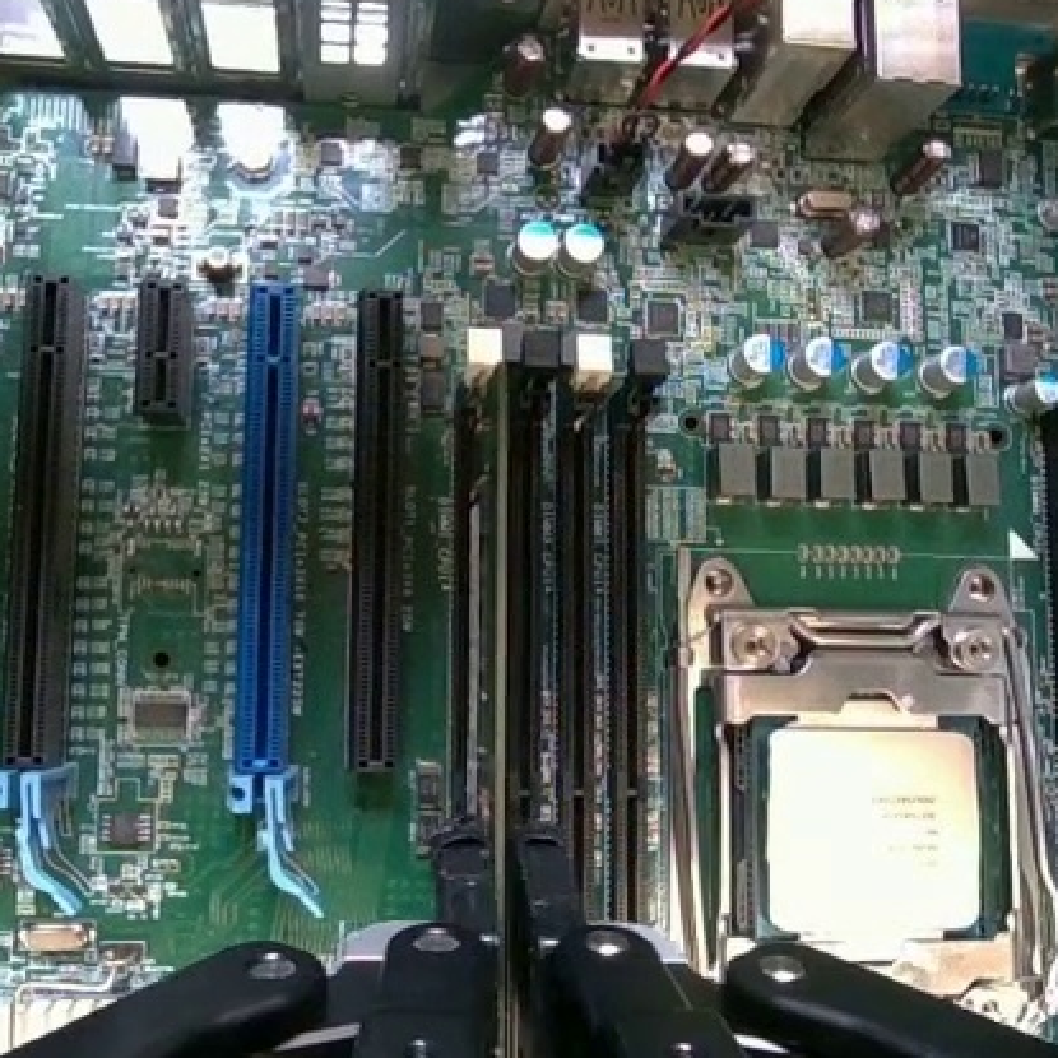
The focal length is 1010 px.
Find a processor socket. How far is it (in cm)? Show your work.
Pixel: (878, 829)
Edge pixels: (674, 788), (1041, 795)
Size in the image = √((1041 − 674)² + (795 − 788)²) = 367 px
Physical size ≈ 7.5 cm
Distance from the camera = focal length × physical size / size in the image = 1010 × 7.5 / 367 = 20.6 cm
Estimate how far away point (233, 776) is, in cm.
17.7
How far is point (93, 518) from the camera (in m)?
0.190
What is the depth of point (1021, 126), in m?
0.217
